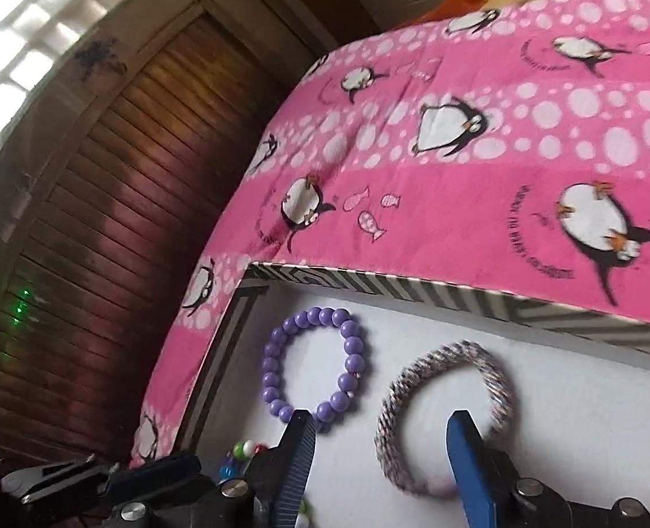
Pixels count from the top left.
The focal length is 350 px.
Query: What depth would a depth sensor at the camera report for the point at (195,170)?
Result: The point at (195,170) appears at a camera distance of 45.1 cm.
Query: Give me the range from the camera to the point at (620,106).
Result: The point at (620,106) is at a depth of 12.7 cm.
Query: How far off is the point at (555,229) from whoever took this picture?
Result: The distance between the lens and the point at (555,229) is 13.5 cm.
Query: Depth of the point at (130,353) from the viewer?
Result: The point at (130,353) appears at a camera distance of 39.9 cm.
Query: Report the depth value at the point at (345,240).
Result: From the lens, the point at (345,240) is about 21.4 cm away.
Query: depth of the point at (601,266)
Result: From the viewpoint of this photo, the point at (601,266) is 11.4 cm away.
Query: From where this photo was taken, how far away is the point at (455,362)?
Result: Looking through the camera, the point at (455,362) is about 13.1 cm away.
